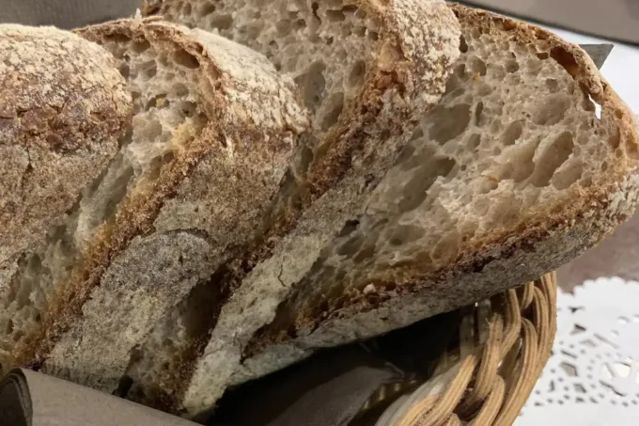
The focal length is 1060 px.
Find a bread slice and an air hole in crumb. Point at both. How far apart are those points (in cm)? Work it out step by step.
Bread slice: pixel (346, 145), depth ~ 25.1 cm
Air hole in crumb: pixel (553, 159), depth ~ 25.7 cm
Offset across the image ~ 5.2 cm
Depth offset = 25.7 - 25.1 = 0.6 cm
Distance = sqrt(offset across the image**2 + depth offset**2) = sqrt(5.2**2 + 0.6**2) = 5.2 cm
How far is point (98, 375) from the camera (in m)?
0.254
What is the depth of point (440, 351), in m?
0.269
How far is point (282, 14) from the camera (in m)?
0.273
